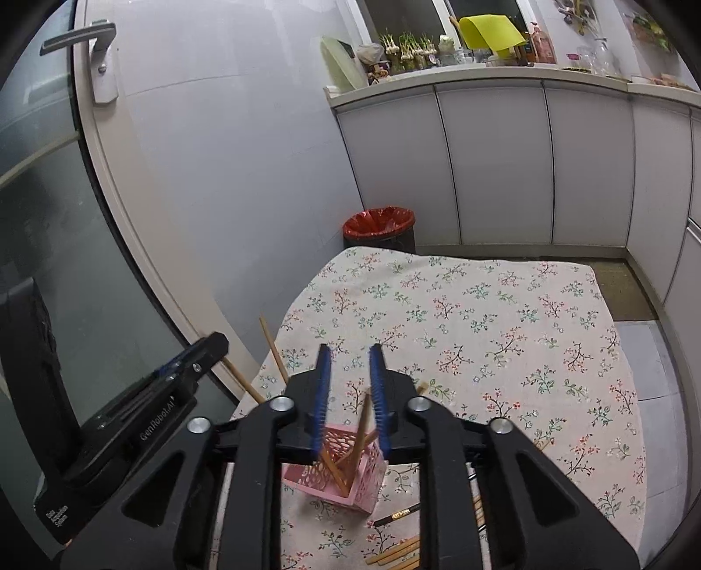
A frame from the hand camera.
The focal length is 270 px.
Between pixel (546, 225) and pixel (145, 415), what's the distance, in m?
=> 1.150
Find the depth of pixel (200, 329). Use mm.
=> 352
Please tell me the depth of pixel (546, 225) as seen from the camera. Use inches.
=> 32.2
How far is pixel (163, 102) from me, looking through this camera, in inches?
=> 13.4
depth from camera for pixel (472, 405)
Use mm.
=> 297
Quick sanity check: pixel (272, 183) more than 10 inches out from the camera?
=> Yes
